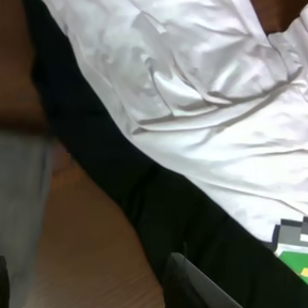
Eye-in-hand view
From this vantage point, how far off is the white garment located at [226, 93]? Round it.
Approx. 36 centimeters.
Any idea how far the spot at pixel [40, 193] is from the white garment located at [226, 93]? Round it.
Approx. 21 centimeters.
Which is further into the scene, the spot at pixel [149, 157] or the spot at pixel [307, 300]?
The spot at pixel [307, 300].
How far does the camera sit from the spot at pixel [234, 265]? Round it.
Approx. 35 centimeters.
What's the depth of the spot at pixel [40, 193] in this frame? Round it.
Approx. 31 centimeters.
